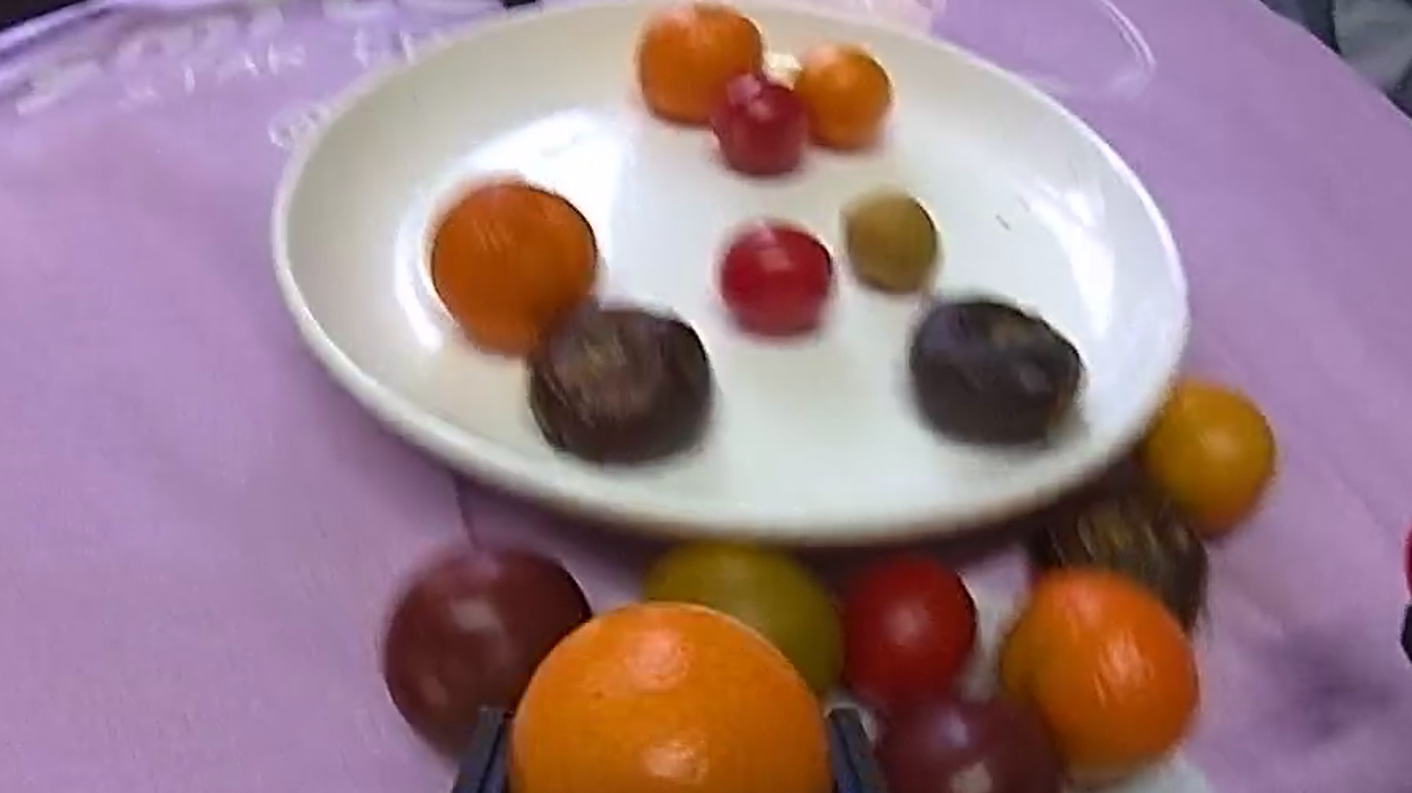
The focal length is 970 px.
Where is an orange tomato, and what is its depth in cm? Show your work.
Location: (669, 768)
Endpoints: (512, 762), (832, 780)
Apparent span = √((832 - 512)² + (780 - 762)²) = 321 px
True span ≈ 3.5 cm
Depth = focal length · true span / apparent span = 970 · 3.5 / 321 = 10.6 cm
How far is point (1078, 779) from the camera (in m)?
0.17
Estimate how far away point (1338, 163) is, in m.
0.34
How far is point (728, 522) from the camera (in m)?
0.18
